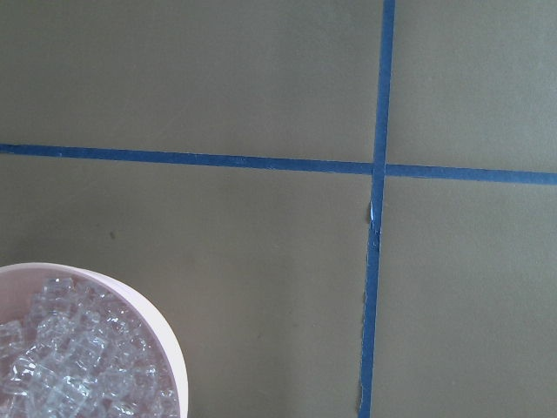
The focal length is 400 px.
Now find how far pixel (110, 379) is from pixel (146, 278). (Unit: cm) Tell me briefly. roughly 8.6 centimetres
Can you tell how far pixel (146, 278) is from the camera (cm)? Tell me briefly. Estimated at 36.2 centimetres.
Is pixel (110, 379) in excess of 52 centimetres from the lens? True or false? false
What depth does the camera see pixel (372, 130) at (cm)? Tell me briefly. Estimated at 35.4 centimetres.
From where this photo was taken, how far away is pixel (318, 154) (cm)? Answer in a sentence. The depth is 35.6 centimetres.
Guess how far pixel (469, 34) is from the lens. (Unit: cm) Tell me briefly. 35.2 centimetres, roughly.
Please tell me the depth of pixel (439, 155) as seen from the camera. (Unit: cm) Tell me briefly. Maybe 34.9 centimetres.
